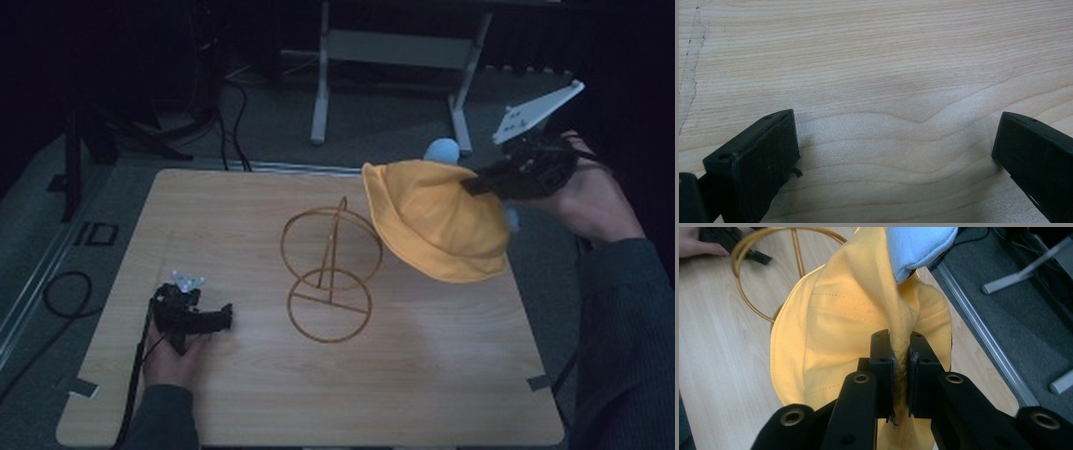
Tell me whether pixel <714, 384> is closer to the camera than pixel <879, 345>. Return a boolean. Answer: false
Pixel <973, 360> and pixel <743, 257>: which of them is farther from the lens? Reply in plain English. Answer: Pixel <973, 360> is further away.
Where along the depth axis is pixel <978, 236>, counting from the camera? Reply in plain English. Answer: I'd estimate 159.3 centimeters.
